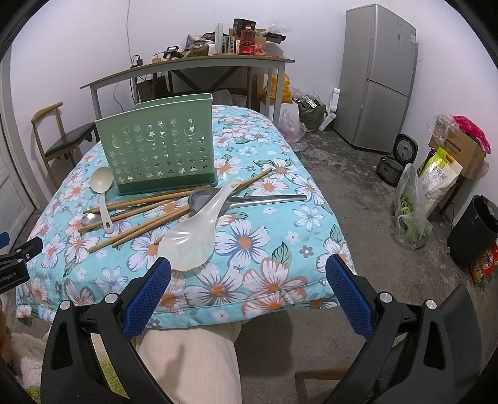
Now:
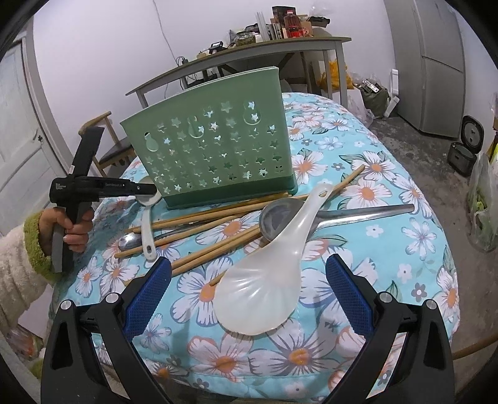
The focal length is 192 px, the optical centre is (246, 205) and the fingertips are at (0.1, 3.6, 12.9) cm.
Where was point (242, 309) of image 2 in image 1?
[175, 256]
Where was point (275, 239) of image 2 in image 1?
[198, 213]
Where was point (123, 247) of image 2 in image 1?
[85, 224]
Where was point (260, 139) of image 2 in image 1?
[193, 146]
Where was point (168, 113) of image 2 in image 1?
[133, 120]
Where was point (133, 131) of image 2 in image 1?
[104, 131]
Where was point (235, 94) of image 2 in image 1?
[180, 113]
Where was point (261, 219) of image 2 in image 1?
[189, 200]
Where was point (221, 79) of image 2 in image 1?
[172, 102]
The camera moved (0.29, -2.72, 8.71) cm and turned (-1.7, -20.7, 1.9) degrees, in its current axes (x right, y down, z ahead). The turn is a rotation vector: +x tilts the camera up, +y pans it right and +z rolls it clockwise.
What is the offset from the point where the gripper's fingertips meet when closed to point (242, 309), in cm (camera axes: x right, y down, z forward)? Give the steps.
Match in image 1: (175, 256)
Lens distortion: too large to triangulate
Estimated depth: about 13.3 cm
Right of the camera: about -0.3 cm
Down from the camera: about 8.1 cm
Offset = (right, down, depth) - fingertips = (-0.3, 8.1, 13.3) - (0.1, 3.6, 12.9) = (-0.4, 4.5, 0.4) cm
Is that point where the fingertips would close? no
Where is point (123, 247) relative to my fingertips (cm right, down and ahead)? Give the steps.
Match in image 1: (85, 224)
Lens distortion: too large to triangulate
Estimated depth: about 20.9 cm
Right of the camera: about -16.1 cm
Down from the camera: about 5.5 cm
Offset = (right, down, depth) - fingertips = (-16.1, 5.5, 20.9) - (0.1, 3.6, 12.9) = (-16.2, 1.9, 8.0) cm
Is that point where the fingertips would close? no
